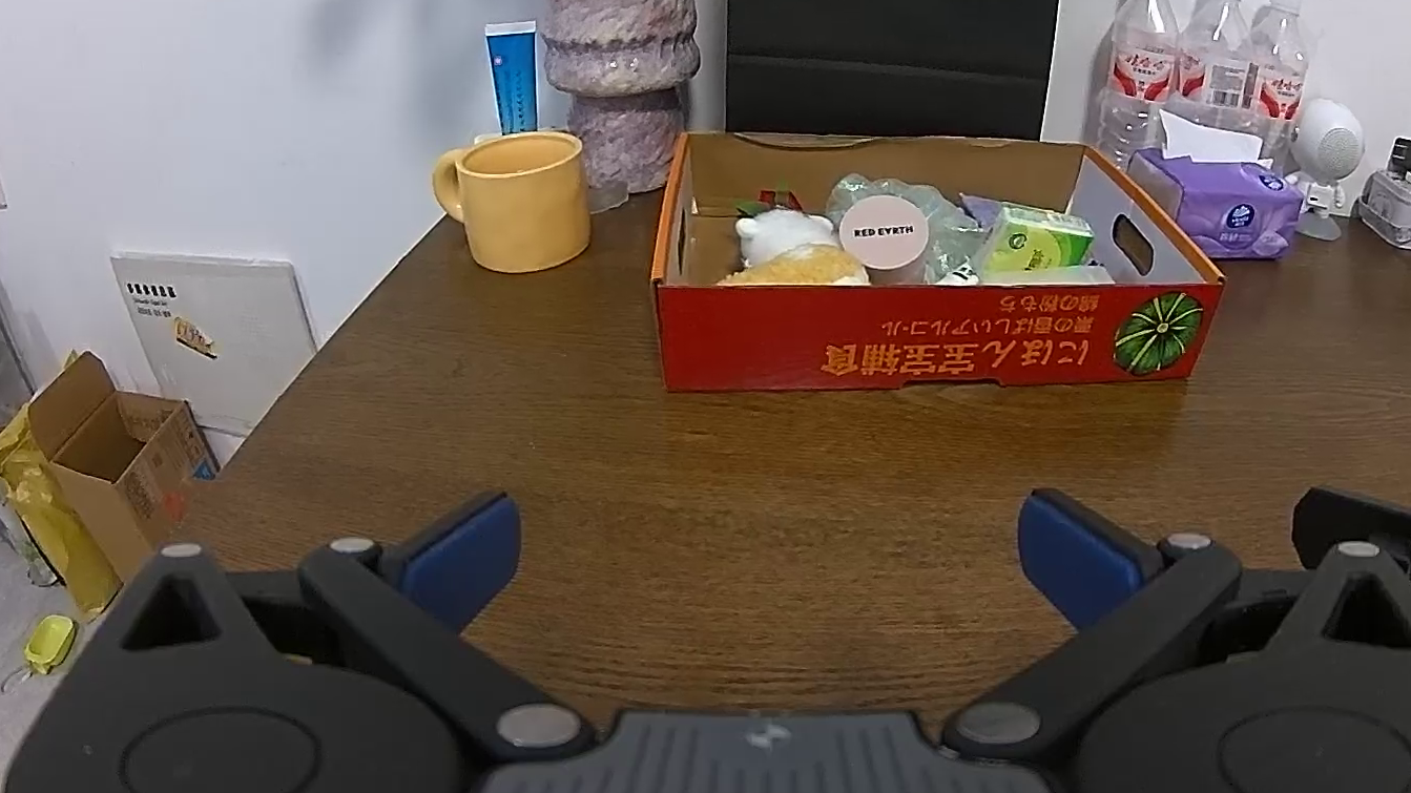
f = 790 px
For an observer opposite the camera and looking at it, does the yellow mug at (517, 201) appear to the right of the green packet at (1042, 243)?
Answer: yes
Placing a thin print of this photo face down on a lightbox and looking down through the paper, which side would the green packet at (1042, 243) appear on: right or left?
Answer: left
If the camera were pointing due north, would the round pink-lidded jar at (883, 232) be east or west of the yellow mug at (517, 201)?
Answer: east
